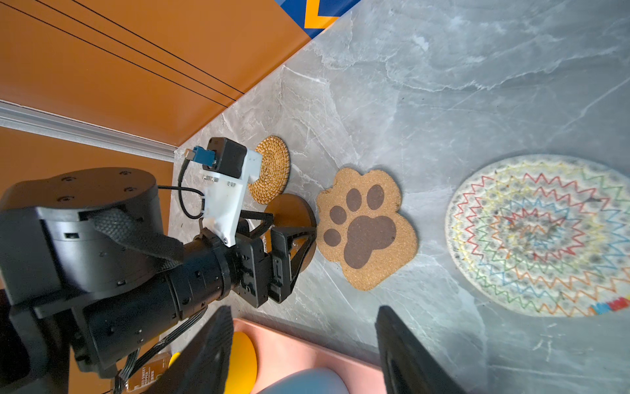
### What gripper opening do I need for the paw coaster at pixel (366, 238)?
(A) 5 centimeters
(B) 11 centimeters
(B)

### Depth reading at the paw coaster at pixel (366, 238)?
(A) 7 centimeters
(B) 13 centimeters
(C) 24 centimeters
(D) 4 centimeters
(C)

